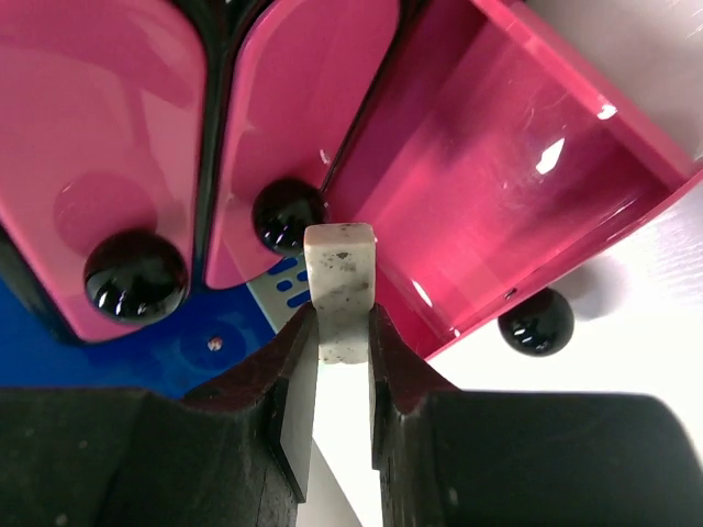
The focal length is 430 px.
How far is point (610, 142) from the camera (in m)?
0.151
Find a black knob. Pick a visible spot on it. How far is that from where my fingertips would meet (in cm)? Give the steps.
Where the fingertips would meet: pixel (344, 315), depth: about 14.9 cm
Black knob: pixel (135, 273), depth: about 12.7 cm
Ahead = object depth - fingertip depth = 12.7 - 14.9 = -2.2 cm
Right of the fingertips: about -6.1 cm
Down from the fingertips: about -1.5 cm
Distance = sqrt(ahead^2 + right^2 + down^2) = sqrt((-2.2)^2 + (-6.1)^2 + (-1.5)^2) = 6.7 cm
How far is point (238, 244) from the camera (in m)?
0.189
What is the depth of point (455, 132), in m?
0.193
